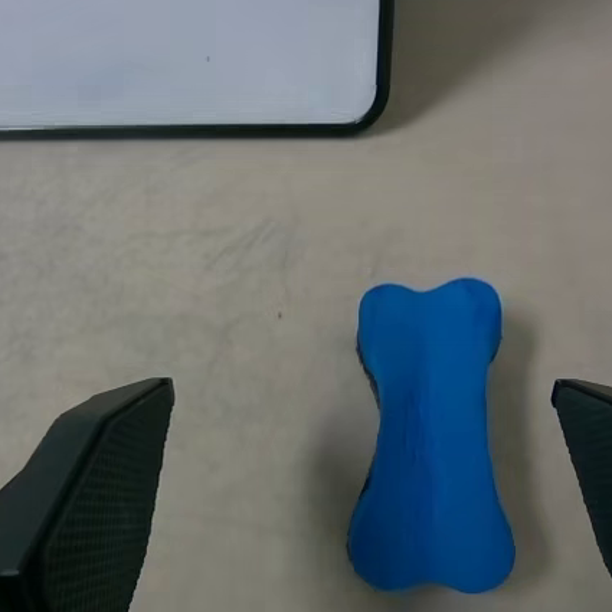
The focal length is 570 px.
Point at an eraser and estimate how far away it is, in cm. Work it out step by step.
Pixel: (429, 432)
Edges: (432, 288), (432, 583)
Span in pixels = 583 - 288 = 295 px
Physical span ≈ 6.7 cm
Depth = focal length * physical span / span in pixels = 570 * 6.7 / 295 = 12.9 cm
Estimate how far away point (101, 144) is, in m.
0.187
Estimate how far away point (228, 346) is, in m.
0.153
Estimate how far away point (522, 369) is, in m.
0.148
